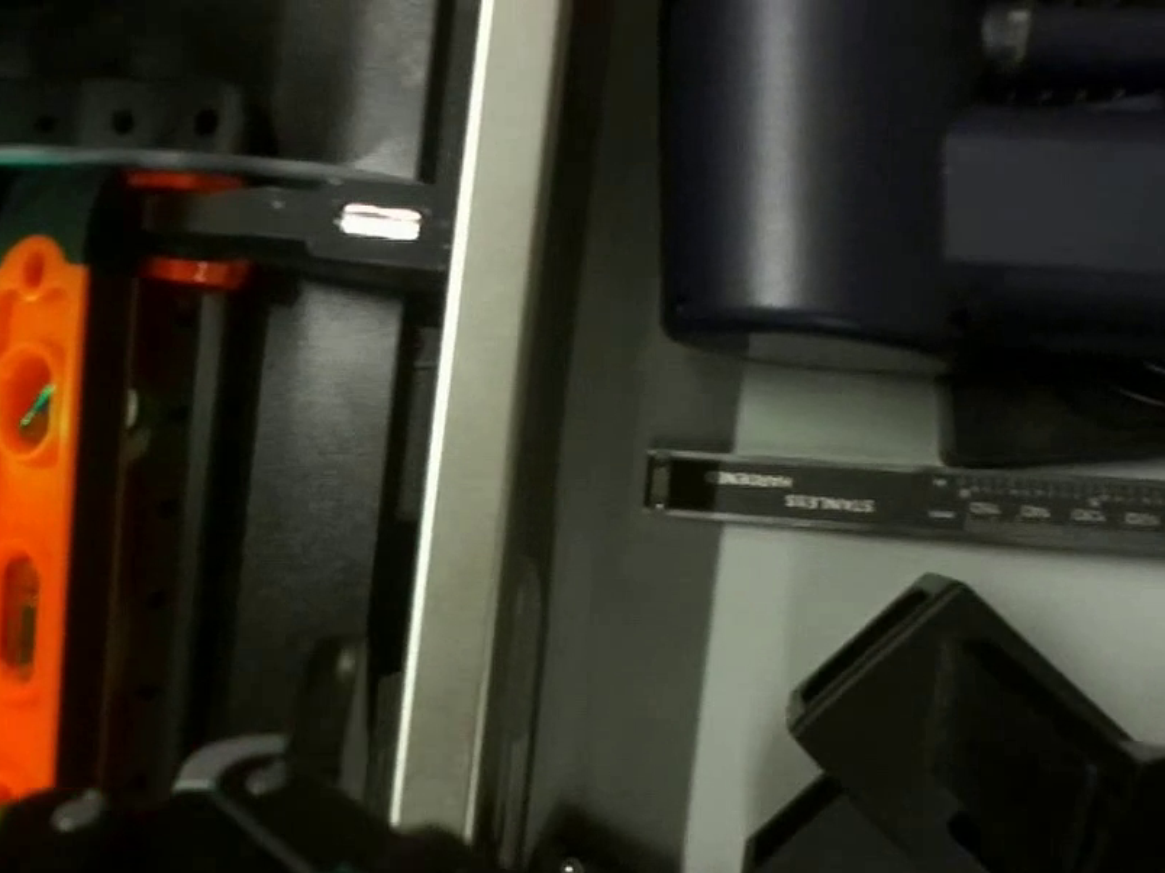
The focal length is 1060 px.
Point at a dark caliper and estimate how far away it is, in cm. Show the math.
Position in the image: (1013, 508)
Edges: (1008, 546), (1014, 471)
Span in the image = √((1014 - 1008)² + (546 - 471)²) = 75 px
True span ≈ 1.7 cm
Distance from the camera = focal length · true span / span in the image = 1060 · 1.7 / 75 = 24.0 cm
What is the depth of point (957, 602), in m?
0.209
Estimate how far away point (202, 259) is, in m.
0.265
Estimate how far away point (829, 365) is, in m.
0.238
